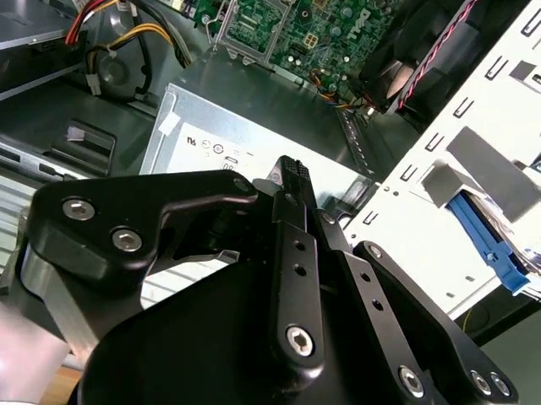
Is point (346, 23) farther from the camera than point (471, 256), or is it the other way around? Reply in plain English.

It would be point (471, 256).

is point (313, 361) closer than 3.6 centimeters to the camera
Write 1 for yes and 0 for no.

0

What depth would a depth sensor at the camera report for point (281, 333)? A rough figure will do. Reply in plain English.

Estimated at 6 centimeters.

How far is it from point (281, 333) over to point (107, 244)? A rough figure will do. Reply in plain English.

~4 centimeters

How far does point (520, 141) lie from the point of view of this shot? A rough figure will do. Reply in plain English.

Roughly 35 centimeters.

depth of point (285, 337)
A rough figure will do. Reply in plain English.

6 centimeters, roughly.

the depth at point (107, 244)? A rough figure will do. Reply in plain English.

7 centimeters.

